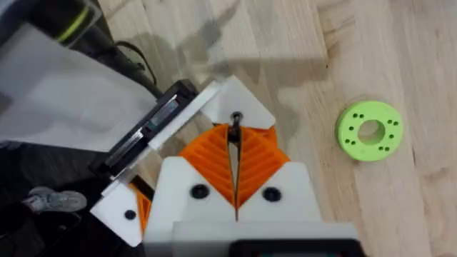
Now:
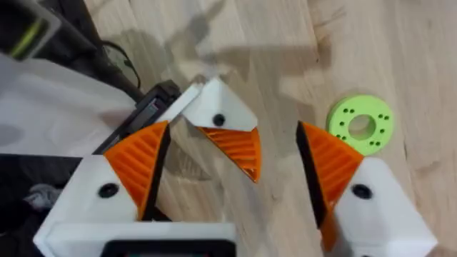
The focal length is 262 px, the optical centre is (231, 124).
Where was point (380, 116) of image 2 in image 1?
[389, 121]
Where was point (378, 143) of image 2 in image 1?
[387, 149]
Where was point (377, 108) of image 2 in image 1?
[386, 113]
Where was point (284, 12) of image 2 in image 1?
[295, 18]
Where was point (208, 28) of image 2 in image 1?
[219, 33]
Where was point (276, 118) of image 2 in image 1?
[286, 122]
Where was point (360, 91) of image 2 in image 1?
[369, 96]
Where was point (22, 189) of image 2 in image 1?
[21, 191]
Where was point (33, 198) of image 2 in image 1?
[32, 201]
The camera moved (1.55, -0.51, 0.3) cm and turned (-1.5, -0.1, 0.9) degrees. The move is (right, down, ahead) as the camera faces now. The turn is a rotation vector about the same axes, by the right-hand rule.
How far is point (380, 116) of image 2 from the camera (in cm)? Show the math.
Same point in image 1: (389, 121)
Lens distortion: small
Without the rotation = (389, 121) rotated by (1.5, 0.1, -0.9) degrees = (390, 112)
Parallax in x = 390 - 380 = 10 px
Pixels from centre = 390 - 231 = 159 px
Depth = (focal length · move right - pixels from centre · move ahead) / parallax = (262 · 1.55 - 159 · 0.3) / 10 = (406.1 - 47.7) / 10 = 358.4 / 10 = 35.8 cm
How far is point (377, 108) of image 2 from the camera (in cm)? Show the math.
Same point in image 1: (386, 113)
Lens distortion: small
Without the rotation = (386, 113) rotated by (1.5, 0.1, -0.9) degrees = (387, 104)
Parallax in x = 387 - 377 = 10 px
Pixels from centre = 387 - 231 = 156 px
Depth = (focal length · move right - pixels from centre · move ahead) / parallax = (262 · 1.55 - 156 · 0.3) / 10 = (406.1 - 46.8) / 10 = 359.3 / 10 = 35.9 cm
